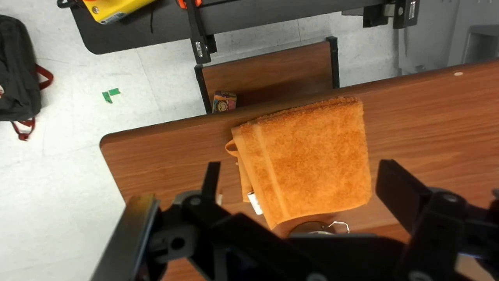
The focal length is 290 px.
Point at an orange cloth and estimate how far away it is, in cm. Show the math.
Pixel: (302, 145)
Endpoints: (248, 177), (366, 147)
Apparent span = √((366 - 248)² + (177 - 147)²) = 122 px
Real span ≈ 17.6 cm
Distance = focal length · real span / apparent span = 290 · 17.6 / 122 = 41.8 cm
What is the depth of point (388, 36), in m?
1.073
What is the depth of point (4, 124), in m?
1.216
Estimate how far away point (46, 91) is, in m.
1.150
